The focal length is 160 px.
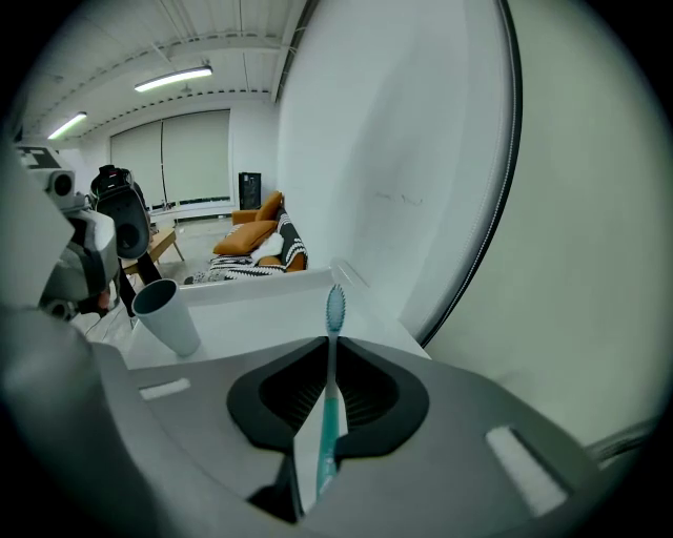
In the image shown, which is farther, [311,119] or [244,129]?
[244,129]

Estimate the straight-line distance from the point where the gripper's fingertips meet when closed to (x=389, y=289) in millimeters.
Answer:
209

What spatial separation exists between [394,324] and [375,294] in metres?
0.075

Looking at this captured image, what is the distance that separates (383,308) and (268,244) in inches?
44.23

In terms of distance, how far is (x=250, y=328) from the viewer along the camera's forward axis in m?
0.278

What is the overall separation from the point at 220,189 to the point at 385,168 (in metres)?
4.569

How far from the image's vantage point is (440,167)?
16.4 centimetres

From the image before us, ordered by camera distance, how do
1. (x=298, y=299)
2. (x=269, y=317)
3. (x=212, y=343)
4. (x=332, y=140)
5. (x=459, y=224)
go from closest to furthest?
(x=459, y=224) < (x=212, y=343) < (x=269, y=317) < (x=298, y=299) < (x=332, y=140)

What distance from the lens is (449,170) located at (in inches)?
6.03

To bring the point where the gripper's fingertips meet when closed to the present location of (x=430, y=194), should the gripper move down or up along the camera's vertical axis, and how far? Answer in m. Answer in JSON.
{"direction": "up", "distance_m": 0.145}

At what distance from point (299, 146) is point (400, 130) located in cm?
97.7

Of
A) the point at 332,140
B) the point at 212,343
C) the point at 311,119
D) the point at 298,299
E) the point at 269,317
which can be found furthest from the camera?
the point at 311,119

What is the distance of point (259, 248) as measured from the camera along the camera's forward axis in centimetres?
125.4

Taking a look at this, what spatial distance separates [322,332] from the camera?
296mm

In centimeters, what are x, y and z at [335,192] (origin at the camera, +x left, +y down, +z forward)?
(-0.1, -21.6, 46.2)

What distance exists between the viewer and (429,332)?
0.366 meters

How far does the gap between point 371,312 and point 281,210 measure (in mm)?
1704

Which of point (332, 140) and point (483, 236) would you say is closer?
point (483, 236)

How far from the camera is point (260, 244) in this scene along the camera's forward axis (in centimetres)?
130.5

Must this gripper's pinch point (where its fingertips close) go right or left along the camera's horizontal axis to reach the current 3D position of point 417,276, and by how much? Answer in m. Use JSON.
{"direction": "right", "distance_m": 0.132}

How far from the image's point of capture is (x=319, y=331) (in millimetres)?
297

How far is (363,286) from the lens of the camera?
354mm

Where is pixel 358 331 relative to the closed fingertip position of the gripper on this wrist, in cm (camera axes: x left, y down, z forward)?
(-4.9, 7.5, 17.5)

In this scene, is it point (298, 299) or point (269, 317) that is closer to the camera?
point (269, 317)

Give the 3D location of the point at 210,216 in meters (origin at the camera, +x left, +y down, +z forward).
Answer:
(3.264, -1.210, 3.448)

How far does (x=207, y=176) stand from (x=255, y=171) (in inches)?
49.18

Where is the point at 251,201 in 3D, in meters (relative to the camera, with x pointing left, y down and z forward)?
(1.815, -1.345, 3.089)
